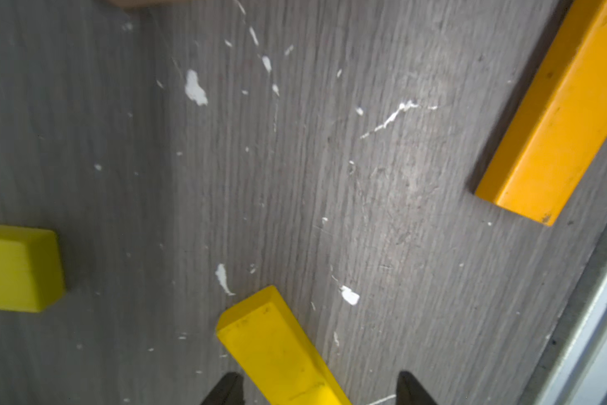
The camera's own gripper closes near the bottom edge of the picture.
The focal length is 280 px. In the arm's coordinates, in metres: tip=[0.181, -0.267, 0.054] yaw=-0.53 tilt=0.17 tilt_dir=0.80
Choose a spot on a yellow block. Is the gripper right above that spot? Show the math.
Yellow block: pixel (286, 367)
Spot straight below the gripper: (308, 315)
Error right in the image ≈ -0.011 m
Error up in the image ≈ -0.015 m
Image right, in the arm's axes = (cos(yaw), sin(yaw)) = (cos(-0.53), sin(-0.53)) = (0.863, -0.506)
Image up, in the arm's axes = (-sin(yaw), cos(yaw)) = (0.506, 0.863)
Move = error right × image right + error up × image up = -0.011 × (0.863, -0.506) + (-0.015) × (0.506, 0.863) = (-0.017, -0.007) m
New position = tip + move = (0.181, -0.267) + (-0.017, -0.007) = (0.164, -0.274) m
Distance to move = √((-0.017)² + (-0.007)²) = 0.018 m
Lined up (within 0.02 m)? 0.018 < 0.02, so yes
